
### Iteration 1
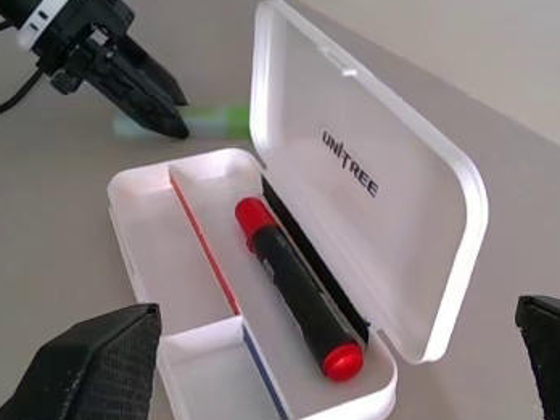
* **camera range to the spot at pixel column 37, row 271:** 32.2 centimetres
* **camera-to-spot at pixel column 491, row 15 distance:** 60.1 centimetres

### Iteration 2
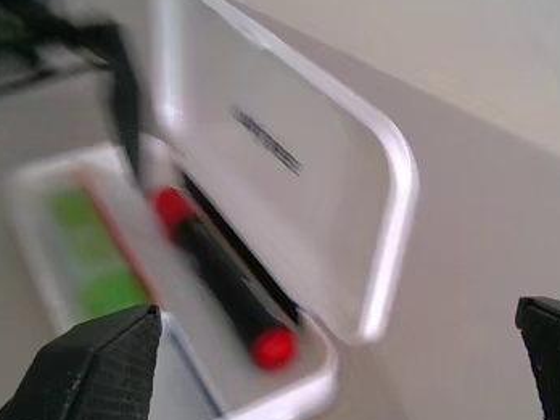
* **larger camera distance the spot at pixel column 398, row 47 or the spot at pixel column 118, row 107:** the spot at pixel column 398, row 47
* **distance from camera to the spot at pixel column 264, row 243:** 27.5 centimetres
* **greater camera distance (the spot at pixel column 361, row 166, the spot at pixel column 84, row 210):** the spot at pixel column 84, row 210

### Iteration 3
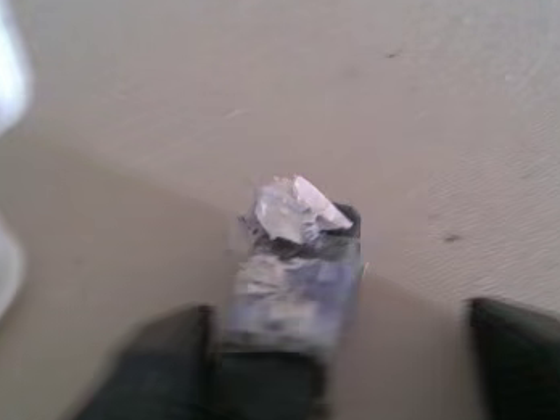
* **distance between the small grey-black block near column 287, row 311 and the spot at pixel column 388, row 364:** 1.8 centimetres
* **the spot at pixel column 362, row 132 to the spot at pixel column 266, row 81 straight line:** 2.8 centimetres

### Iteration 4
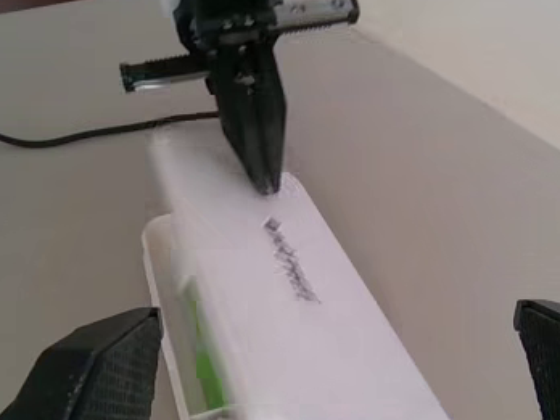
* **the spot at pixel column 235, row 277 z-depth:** 26.0 centimetres
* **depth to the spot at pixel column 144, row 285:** 31.8 centimetres
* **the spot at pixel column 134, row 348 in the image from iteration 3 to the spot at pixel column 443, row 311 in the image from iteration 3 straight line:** 4.9 centimetres
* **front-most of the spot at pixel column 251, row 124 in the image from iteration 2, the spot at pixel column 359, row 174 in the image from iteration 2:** the spot at pixel column 359, row 174 in the image from iteration 2
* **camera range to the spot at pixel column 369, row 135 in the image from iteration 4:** 43.7 centimetres
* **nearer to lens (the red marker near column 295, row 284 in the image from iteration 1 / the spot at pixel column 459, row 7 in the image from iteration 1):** the red marker near column 295, row 284 in the image from iteration 1
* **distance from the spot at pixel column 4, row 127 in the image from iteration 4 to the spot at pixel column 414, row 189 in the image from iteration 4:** 29.8 centimetres
